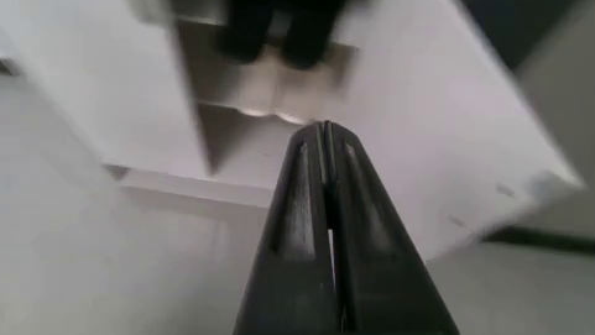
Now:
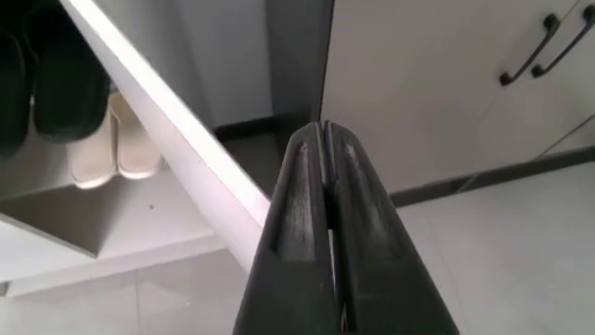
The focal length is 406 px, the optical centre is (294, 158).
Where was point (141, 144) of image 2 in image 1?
[304, 97]
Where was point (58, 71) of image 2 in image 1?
[304, 17]
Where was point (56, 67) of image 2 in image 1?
[303, 14]
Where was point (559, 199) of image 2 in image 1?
out of view
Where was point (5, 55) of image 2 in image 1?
out of view
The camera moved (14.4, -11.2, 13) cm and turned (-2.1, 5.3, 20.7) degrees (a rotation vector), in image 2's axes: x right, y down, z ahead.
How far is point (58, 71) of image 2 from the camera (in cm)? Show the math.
Match in image 1: (304, 17)
Lens distortion: small
With the camera's turn undone = (304, 17) rotated by (2.1, -5.3, -20.7) degrees = (213, 12)
Shift in x = 213 - 58 = 155 px
Pixels from centre = 213 - 294 = -81 px
Depth = (focal length × move right - pixels from centre × move ahead) / shift = (406 × 14.4 - (-81) × 13) / 155 = (5846.4 - (-1053)) / 155 = 6899.4 / 155 = 44.5 cm
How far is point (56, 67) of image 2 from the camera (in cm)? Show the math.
Match in image 1: (303, 14)
Lens distortion: small
With the camera's turn undone = (303, 14) rotated by (2.1, -5.3, -20.7) degrees = (211, 9)
Shift in x = 211 - 56 = 155 px
Pixels from centre = 211 - 294 = -83 px
Depth = (focal length × move right - pixels from centre × move ahead) / shift = (406 × 14.4 - (-83) × 13) / 155 = (5846.4 - (-1079)) / 155 = 6925.4 / 155 = 44.7 cm
